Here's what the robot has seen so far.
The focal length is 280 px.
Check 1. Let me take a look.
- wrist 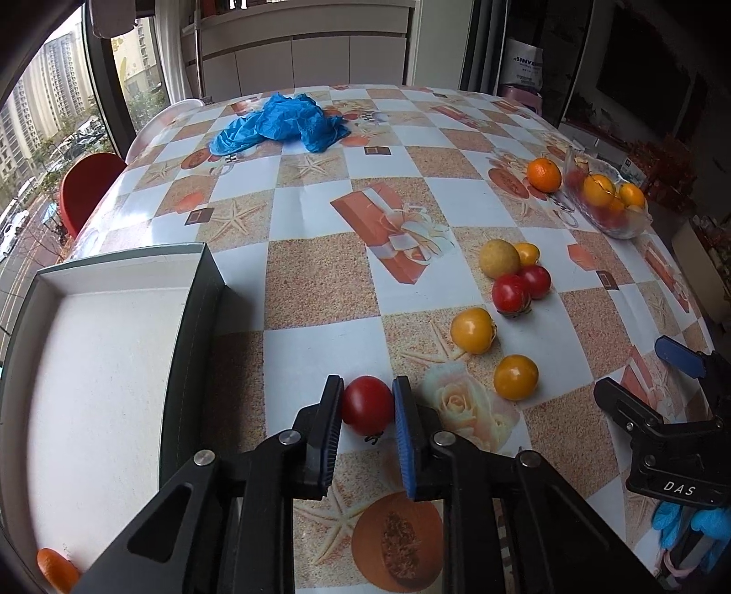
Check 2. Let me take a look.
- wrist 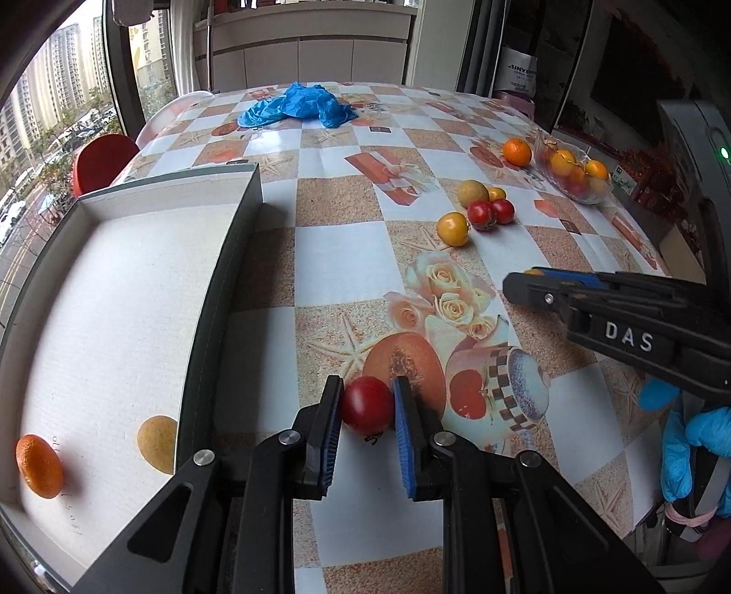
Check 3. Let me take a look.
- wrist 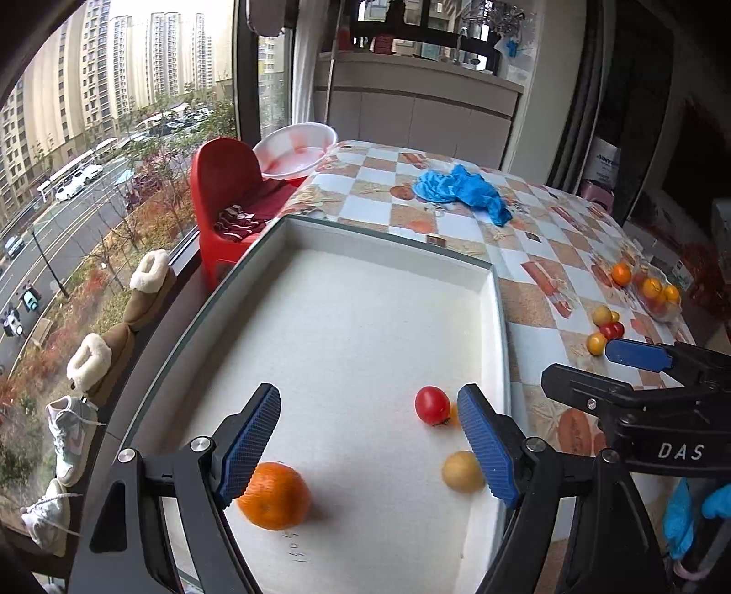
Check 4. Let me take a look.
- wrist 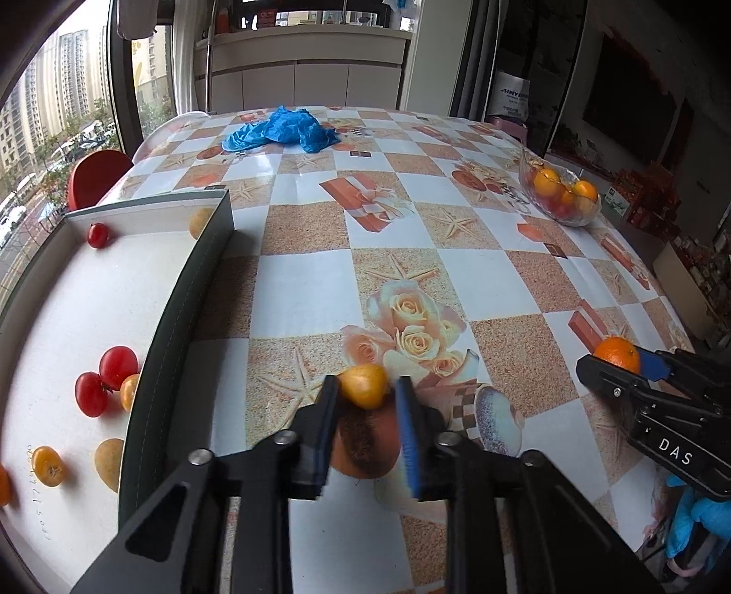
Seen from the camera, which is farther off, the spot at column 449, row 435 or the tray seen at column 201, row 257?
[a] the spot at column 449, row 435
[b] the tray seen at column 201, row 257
b
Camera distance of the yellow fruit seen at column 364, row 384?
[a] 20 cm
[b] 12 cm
b
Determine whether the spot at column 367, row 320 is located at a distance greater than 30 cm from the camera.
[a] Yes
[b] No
b
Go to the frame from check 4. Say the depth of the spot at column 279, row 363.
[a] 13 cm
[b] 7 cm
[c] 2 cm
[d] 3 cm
a
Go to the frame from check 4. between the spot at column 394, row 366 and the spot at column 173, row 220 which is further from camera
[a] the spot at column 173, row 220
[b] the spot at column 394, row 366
a
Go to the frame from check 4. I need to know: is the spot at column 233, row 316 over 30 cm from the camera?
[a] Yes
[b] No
b
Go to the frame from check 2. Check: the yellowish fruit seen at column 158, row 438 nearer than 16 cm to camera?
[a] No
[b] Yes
b
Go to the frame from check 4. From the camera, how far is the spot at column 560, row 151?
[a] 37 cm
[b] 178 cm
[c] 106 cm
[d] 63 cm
b
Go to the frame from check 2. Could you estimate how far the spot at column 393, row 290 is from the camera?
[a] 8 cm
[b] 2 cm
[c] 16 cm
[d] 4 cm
c
